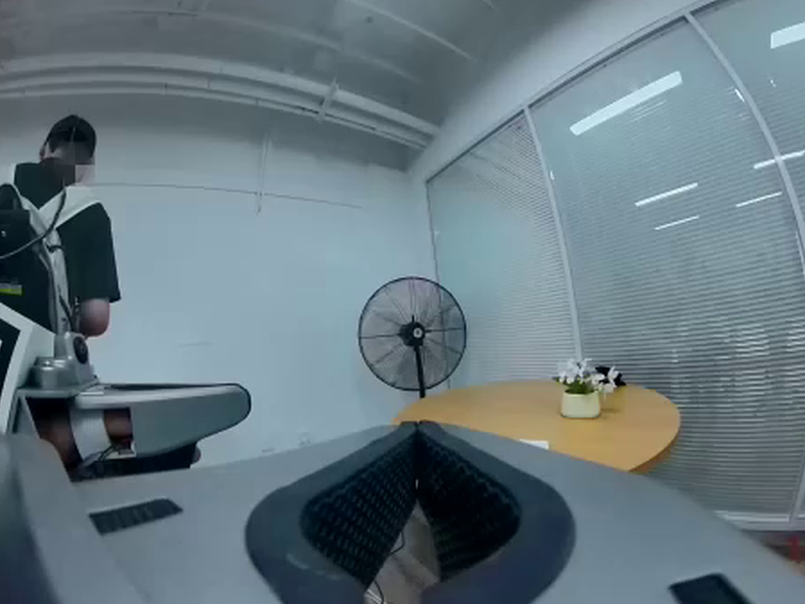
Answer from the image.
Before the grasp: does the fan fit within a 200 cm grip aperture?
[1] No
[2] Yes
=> 2
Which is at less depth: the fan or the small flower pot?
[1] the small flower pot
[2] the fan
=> 1
